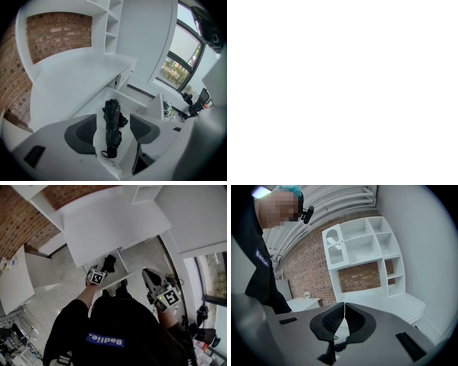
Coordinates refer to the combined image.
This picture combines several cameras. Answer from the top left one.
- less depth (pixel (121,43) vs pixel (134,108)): pixel (134,108)
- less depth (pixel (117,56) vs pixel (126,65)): pixel (126,65)
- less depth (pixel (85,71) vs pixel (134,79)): pixel (85,71)
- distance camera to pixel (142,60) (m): 0.861
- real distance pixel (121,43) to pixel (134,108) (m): 1.129
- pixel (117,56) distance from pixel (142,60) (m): 0.559
